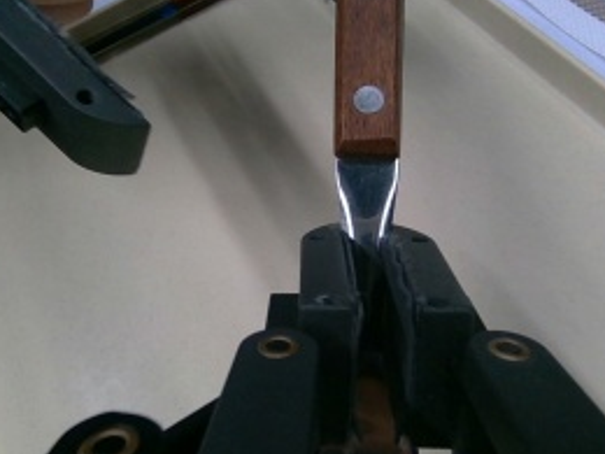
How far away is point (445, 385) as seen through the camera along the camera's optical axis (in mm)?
72

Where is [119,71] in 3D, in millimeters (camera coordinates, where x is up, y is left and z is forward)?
(77, 90, 251)

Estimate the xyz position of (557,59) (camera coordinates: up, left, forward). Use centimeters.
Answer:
(6.3, -9.5, 18.6)

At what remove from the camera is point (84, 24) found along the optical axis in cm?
25.5

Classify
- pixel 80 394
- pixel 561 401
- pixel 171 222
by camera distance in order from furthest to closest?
pixel 171 222, pixel 80 394, pixel 561 401

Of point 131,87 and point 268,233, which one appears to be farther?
point 131,87

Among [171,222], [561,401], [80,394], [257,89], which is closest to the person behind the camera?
[561,401]

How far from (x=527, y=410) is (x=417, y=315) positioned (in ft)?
0.064

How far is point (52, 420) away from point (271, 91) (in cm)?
15.3

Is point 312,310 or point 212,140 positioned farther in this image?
point 212,140

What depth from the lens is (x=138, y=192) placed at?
212 millimetres

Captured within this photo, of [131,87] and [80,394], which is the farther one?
[131,87]

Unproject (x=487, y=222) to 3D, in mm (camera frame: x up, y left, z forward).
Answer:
(2, -64, 173)

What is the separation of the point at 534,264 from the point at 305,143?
0.318 feet

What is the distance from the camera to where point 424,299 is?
0.073m

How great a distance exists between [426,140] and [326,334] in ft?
0.450

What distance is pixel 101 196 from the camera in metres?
0.215

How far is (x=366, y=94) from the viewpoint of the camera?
80mm

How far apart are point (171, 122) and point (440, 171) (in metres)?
0.120

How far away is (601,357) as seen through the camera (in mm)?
147

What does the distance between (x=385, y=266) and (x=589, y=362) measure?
0.097 m

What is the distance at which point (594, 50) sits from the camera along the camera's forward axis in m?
0.199

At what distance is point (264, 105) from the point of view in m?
0.219
